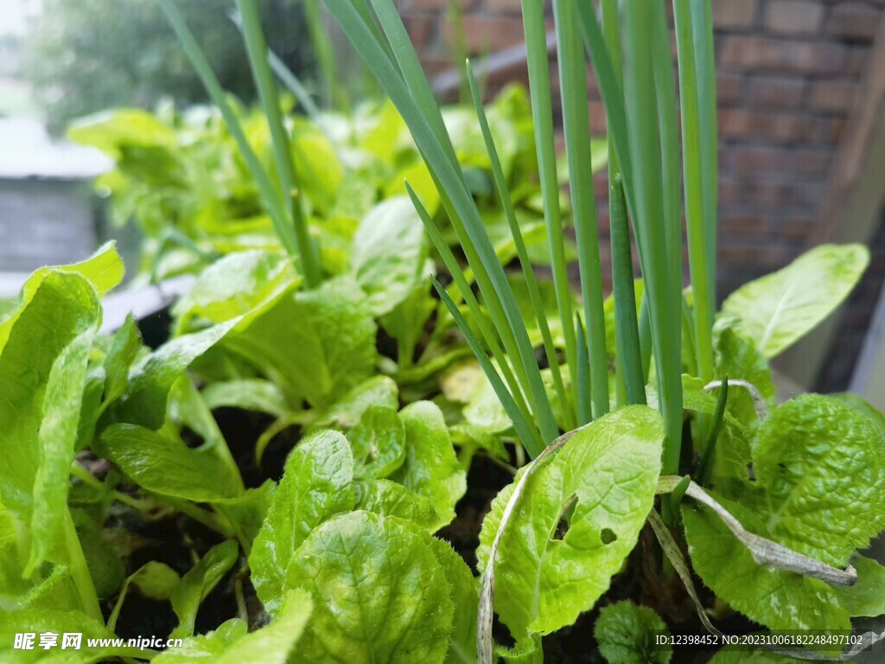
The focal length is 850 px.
Between the green leafy vegetable at 590,514 and the plant stem at 518,245, how far is it? Roughly is fine. ~99 mm
